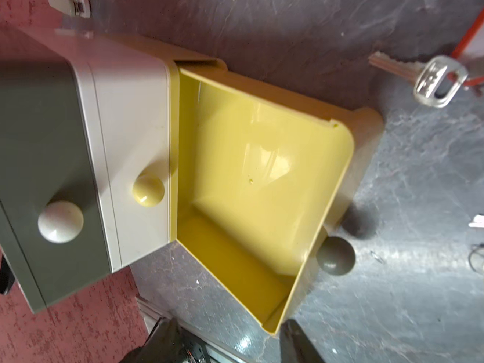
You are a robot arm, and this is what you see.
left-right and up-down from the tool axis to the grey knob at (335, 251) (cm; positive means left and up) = -8.3, -3.2
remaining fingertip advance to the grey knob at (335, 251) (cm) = 8.8
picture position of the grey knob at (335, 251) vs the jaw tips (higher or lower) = higher
